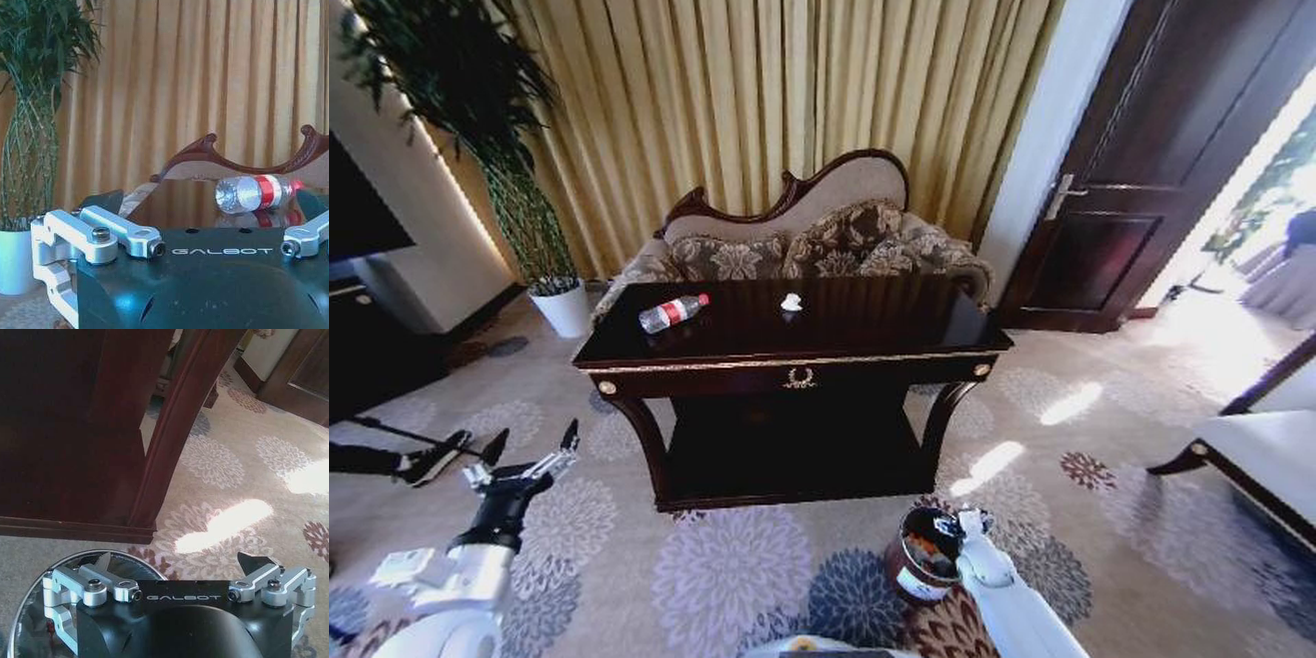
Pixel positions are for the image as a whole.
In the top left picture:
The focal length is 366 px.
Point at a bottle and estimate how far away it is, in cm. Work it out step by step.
Location: (256, 193)
Endpoints: (257, 174), (260, 210)
Apparent size = √((260 − 257)² + (210 − 174)²) = 36 px
Physical size ≈ 6.3 cm
Depth = focal length × physical size / apparent size = 366 × 6.3 / 36 = 64.0 cm
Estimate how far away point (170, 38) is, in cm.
266.7
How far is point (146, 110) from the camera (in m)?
2.671
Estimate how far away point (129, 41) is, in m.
2.680
